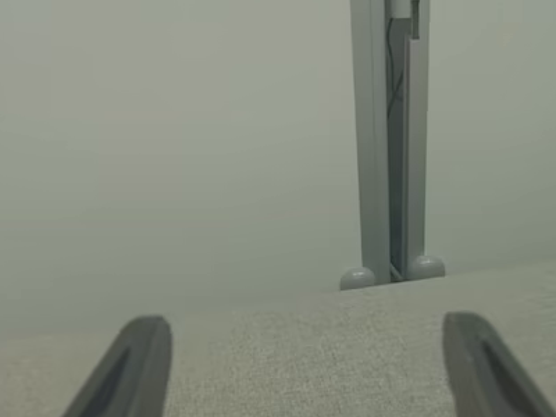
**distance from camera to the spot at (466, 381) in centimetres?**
9

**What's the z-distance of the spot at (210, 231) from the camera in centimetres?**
69

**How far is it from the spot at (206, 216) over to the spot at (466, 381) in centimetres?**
60

